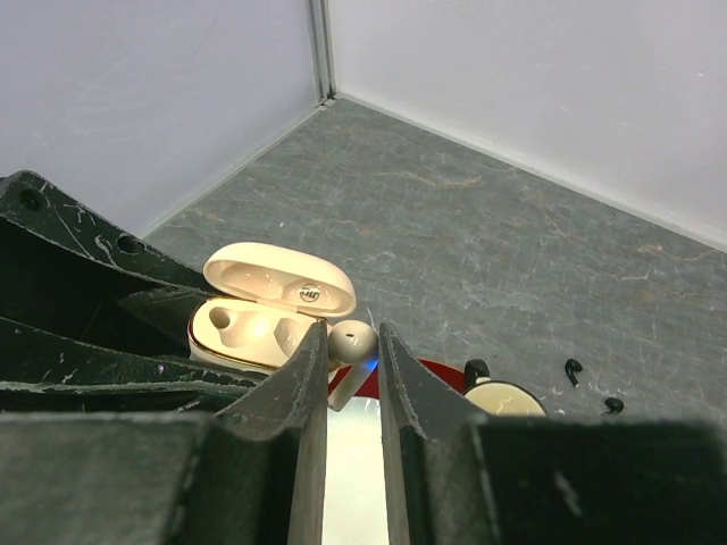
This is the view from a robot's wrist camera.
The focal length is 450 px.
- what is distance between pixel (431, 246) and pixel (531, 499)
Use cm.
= 61.4
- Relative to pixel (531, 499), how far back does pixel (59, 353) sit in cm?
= 10.5
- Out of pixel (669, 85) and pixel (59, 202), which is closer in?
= pixel (59, 202)
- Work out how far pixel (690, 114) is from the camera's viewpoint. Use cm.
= 56.2
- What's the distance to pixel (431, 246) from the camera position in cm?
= 63.6
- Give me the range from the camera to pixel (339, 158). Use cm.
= 76.9
